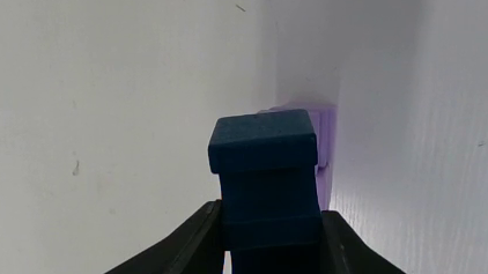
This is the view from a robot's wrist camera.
> Is the gripper pointing at the dark blue notched block located at (263,140) tightly enough, meaning within 5 cm? Return a boolean.
true
